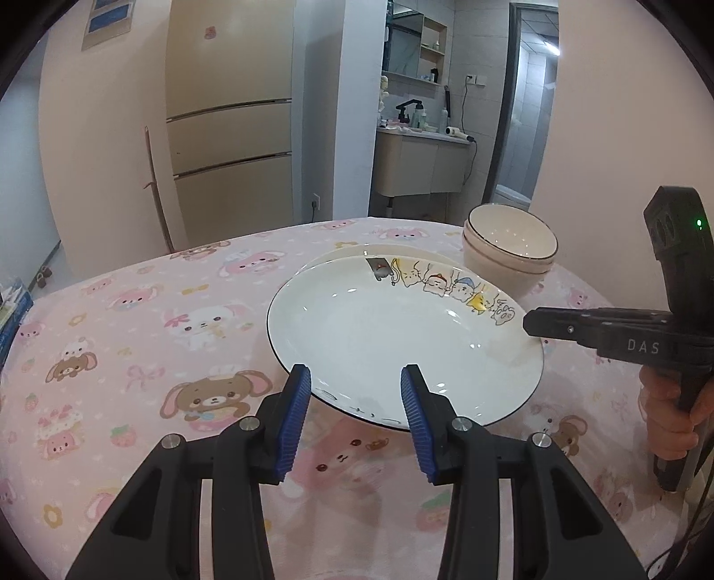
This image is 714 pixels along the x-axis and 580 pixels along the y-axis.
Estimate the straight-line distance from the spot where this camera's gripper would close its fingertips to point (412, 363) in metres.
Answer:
0.09

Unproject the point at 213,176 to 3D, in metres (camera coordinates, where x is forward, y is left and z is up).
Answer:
(0.927, 0.584, 0.508)

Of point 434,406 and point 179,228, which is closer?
point 434,406

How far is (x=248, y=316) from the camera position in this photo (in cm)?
26.2

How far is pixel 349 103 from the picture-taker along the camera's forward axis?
1.08 meters

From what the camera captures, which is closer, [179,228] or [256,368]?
[256,368]

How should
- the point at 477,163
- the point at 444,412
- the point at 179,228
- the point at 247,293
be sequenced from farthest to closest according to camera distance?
the point at 477,163 → the point at 179,228 → the point at 247,293 → the point at 444,412

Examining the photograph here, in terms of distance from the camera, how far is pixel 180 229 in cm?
118.3

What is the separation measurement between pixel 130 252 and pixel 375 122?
5.067ft

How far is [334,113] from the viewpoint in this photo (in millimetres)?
1112

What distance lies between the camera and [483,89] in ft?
4.65

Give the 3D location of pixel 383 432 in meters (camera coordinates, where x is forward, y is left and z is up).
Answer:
(0.180, -0.019, -0.094)

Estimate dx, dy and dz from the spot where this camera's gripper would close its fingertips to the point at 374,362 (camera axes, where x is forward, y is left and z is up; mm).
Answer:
(75, -14, -12)

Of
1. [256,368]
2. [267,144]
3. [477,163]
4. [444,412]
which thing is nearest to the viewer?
[444,412]

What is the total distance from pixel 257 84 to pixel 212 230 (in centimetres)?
66.3

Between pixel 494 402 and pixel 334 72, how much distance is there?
4.763 feet

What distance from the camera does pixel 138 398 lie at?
17.1cm

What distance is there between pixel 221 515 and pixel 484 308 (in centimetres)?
24.7

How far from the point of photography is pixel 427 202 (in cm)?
233.1

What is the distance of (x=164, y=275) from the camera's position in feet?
1.02

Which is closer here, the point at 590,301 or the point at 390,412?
the point at 390,412

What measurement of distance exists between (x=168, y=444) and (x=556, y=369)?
0.32 meters

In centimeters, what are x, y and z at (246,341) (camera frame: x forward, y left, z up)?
(23.8, 10.1, -3.7)

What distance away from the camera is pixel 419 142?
1.41m

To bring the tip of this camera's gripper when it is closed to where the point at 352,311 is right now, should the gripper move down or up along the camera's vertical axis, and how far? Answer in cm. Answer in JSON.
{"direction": "up", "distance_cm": 2.6}

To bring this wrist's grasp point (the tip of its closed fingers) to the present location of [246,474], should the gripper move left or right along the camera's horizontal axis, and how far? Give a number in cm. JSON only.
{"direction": "left", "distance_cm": 2.9}

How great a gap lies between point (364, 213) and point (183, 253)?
4.322 feet
